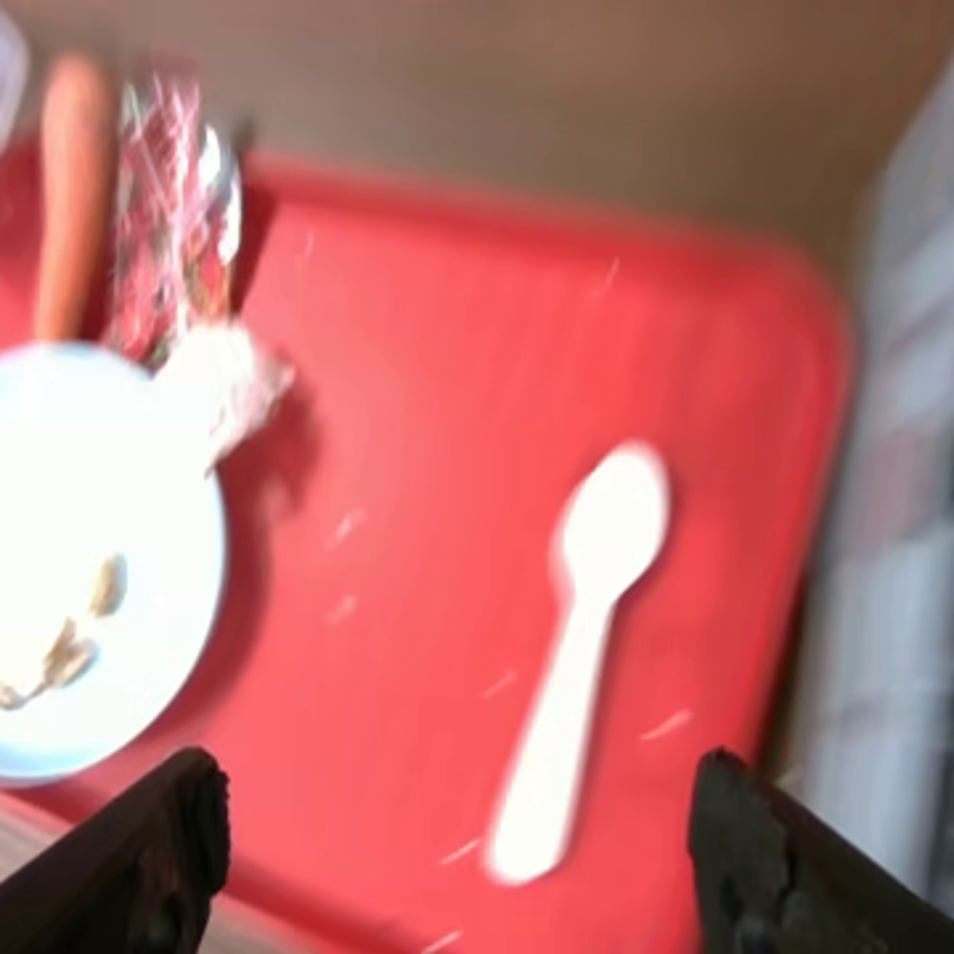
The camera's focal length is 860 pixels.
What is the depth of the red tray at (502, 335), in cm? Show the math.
True span ≈ 29.5 cm
Edge pixels: (230, 898), (411, 192)
Span in pixels = sqrt((411 - 230)^2 + (898 - 192)^2) = 729 px
Depth = focal length * true span / span in pixels = 860 * 29.5 / 729 = 34.8 cm
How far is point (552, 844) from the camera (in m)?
0.31
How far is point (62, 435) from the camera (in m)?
0.38
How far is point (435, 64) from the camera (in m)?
0.38
